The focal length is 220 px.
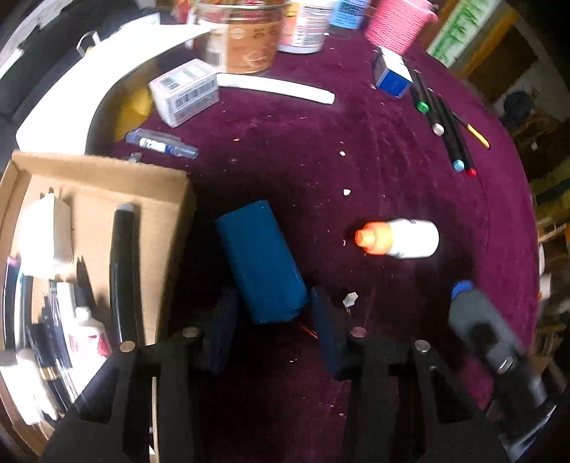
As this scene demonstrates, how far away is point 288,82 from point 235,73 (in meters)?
0.050

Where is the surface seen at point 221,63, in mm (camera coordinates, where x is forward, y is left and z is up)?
(149, 48, 152)

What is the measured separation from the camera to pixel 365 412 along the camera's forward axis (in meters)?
0.039

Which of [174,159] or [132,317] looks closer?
[132,317]

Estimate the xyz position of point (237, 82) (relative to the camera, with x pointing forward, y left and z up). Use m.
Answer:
(0.160, 0.033, 0.135)

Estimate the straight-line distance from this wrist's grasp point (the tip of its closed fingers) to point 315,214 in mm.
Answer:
57

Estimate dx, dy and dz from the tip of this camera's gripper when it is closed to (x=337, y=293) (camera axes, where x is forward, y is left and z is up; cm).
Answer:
(0.4, -4.1, -0.4)

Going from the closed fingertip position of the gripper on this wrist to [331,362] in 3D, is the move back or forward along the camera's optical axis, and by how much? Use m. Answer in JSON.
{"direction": "back", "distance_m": 0.062}

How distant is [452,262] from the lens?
0.507ft

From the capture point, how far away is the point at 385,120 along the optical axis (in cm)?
18.4

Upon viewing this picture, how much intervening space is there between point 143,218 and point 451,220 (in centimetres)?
26.1

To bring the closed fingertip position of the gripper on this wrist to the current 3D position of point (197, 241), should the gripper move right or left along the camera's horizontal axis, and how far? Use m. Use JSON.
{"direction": "left", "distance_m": 0.048}

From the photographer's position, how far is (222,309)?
95 mm

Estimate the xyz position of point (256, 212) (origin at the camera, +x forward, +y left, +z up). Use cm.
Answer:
(12.4, 1.0, 1.3)

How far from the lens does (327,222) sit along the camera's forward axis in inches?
5.74

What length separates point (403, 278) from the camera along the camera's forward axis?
0.470ft

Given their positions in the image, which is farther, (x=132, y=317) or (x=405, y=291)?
(x=405, y=291)

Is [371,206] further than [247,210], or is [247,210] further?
[371,206]

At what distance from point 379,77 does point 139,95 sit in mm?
250

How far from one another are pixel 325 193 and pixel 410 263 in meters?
0.087

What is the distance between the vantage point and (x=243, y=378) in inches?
4.45

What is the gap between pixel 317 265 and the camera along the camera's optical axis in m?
0.137

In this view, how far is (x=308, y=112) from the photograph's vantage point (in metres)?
0.170

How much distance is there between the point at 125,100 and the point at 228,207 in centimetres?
12.0

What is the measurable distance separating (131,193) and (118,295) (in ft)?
0.205
